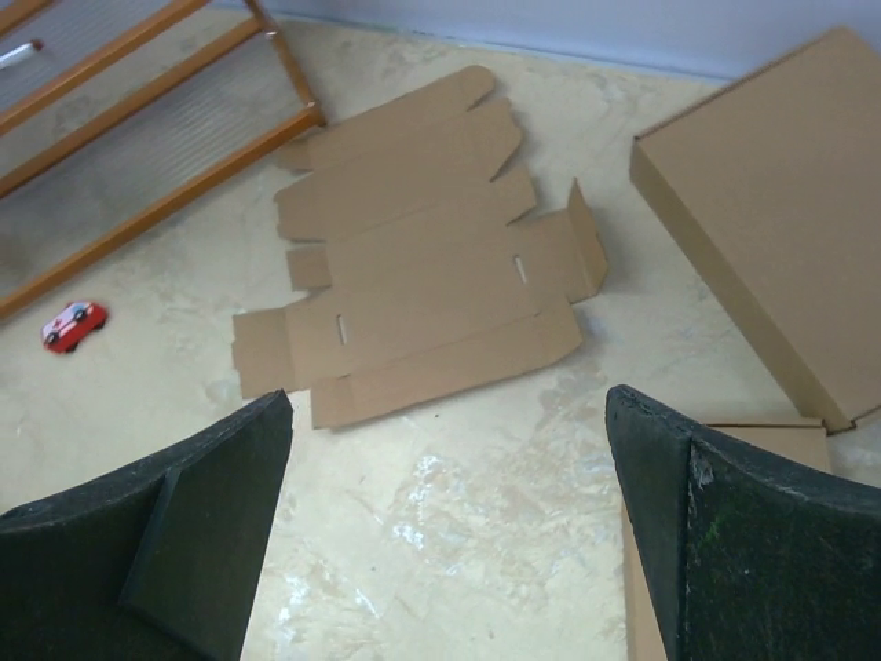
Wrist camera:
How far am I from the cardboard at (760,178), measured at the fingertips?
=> That's about 36.4 cm.
